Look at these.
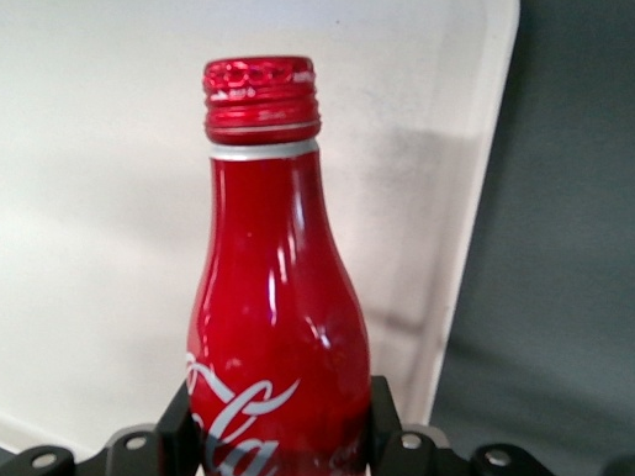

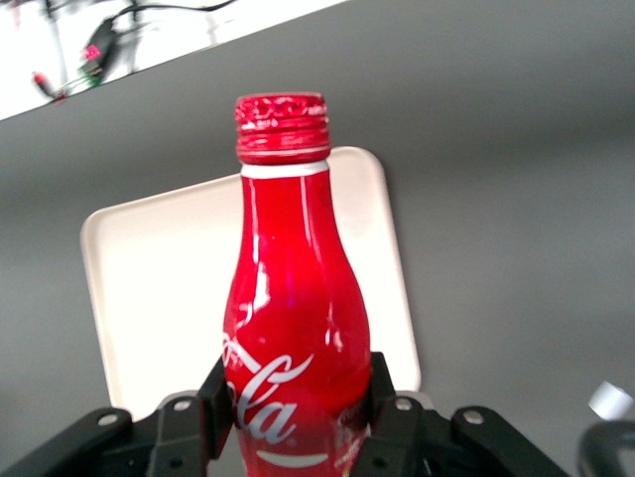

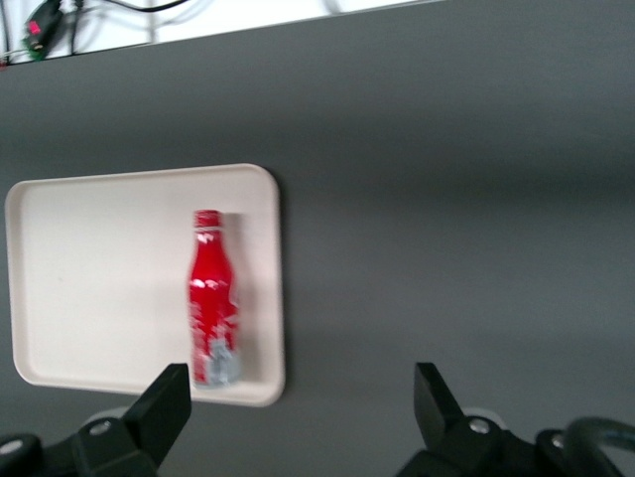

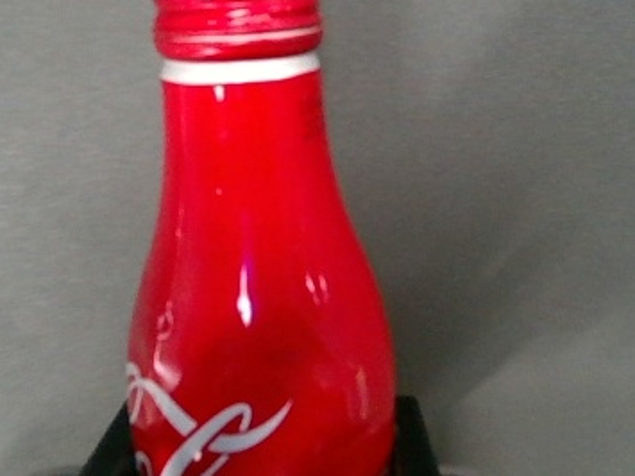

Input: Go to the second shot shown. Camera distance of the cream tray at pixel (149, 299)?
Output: 18 inches
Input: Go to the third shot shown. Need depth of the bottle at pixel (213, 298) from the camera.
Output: 16 inches
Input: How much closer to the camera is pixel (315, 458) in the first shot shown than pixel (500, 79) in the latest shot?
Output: 1 inch
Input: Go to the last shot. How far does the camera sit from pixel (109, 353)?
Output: 7 inches
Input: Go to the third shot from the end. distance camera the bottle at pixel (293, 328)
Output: 4 inches
